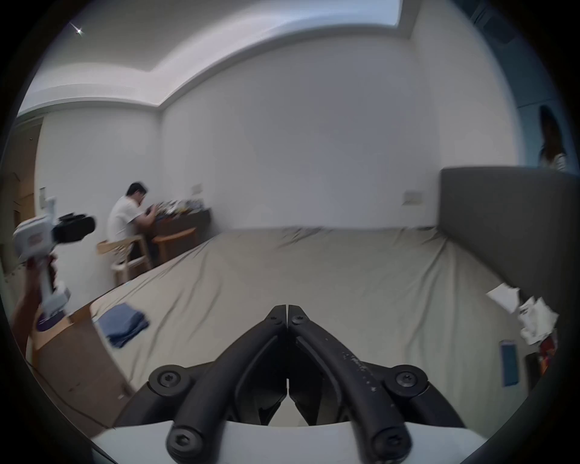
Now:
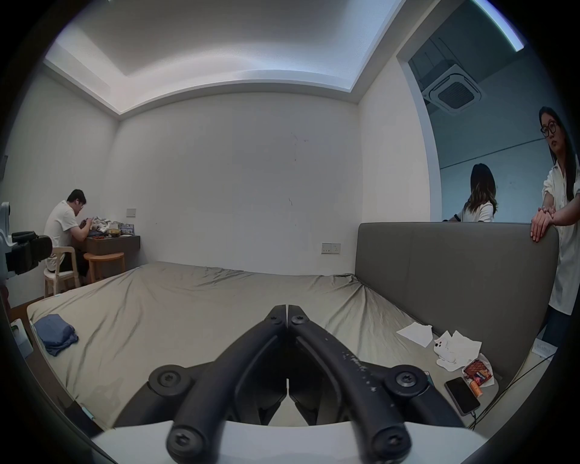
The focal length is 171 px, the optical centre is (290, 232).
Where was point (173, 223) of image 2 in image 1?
[242, 189]
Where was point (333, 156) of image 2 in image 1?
[398, 96]
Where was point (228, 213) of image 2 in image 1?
[298, 169]
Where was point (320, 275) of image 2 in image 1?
[402, 228]
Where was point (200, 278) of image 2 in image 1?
[278, 239]
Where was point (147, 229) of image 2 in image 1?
[216, 200]
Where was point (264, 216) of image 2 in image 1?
[338, 168]
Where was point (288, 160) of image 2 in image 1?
[352, 105]
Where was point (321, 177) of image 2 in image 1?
[391, 119]
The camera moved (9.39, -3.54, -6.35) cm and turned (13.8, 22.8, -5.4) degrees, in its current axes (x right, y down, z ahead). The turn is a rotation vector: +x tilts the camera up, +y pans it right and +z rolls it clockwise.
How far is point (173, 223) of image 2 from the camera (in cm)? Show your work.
Same point in image 1: (242, 189)
Lens distortion: too large to triangulate
Estimated depth ≈ 141.6 cm
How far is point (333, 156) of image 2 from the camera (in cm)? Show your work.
Same point in image 1: (398, 96)
Lens distortion: too large to triangulate
Estimated depth ≈ 148.5 cm
